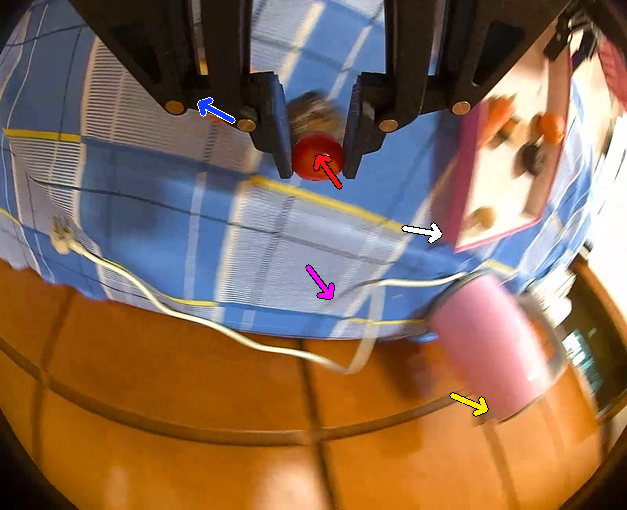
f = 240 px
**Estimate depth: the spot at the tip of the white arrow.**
The camera is 26.5 cm from the spot at the tip of the white arrow.

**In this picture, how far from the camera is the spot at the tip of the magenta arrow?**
About 29.9 cm from the camera.

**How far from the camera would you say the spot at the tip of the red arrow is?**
Its depth is about 11.1 cm.

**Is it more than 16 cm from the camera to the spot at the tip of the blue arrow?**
no

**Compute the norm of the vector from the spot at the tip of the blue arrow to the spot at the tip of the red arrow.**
About 6.0 cm.

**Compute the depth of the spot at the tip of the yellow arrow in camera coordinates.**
That's 21.7 cm.

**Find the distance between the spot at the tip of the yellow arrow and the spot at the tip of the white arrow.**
It comes to 27.5 cm.

